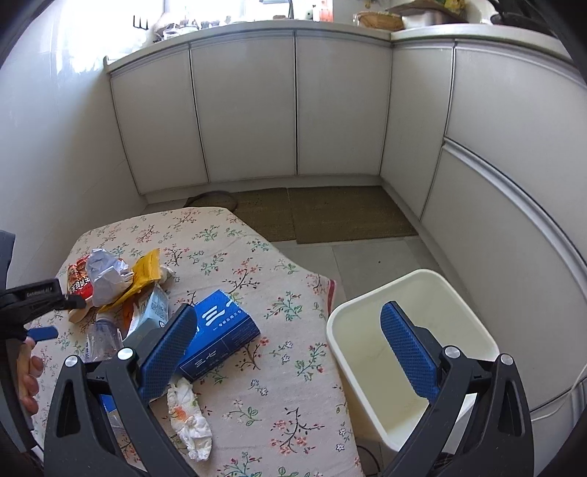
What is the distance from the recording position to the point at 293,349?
0.24 meters

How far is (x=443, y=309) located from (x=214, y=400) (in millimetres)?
361

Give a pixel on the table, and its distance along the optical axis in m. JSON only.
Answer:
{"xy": [257, 264], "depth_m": 0.343}

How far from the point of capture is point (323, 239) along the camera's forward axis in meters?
0.78

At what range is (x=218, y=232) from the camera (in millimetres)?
406

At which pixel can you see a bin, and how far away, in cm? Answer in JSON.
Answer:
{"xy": [365, 361], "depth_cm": 42.2}

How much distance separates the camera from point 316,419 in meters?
0.18

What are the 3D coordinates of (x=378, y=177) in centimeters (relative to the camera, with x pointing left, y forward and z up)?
(-44.0, 101.2, 32.1)

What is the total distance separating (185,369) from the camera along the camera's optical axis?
7.62 inches

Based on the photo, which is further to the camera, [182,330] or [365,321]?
[365,321]

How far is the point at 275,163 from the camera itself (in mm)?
931

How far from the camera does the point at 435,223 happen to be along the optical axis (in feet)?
2.01

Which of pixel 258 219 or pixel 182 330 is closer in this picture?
pixel 182 330

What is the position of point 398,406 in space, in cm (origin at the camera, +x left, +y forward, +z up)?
(-22.2, 32.7, -33.0)

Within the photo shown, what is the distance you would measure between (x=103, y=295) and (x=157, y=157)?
0.84 metres

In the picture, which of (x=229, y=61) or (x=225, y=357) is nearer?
(x=225, y=357)

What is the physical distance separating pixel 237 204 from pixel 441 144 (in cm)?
82.5

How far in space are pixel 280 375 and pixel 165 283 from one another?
0.741ft

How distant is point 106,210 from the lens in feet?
2.28
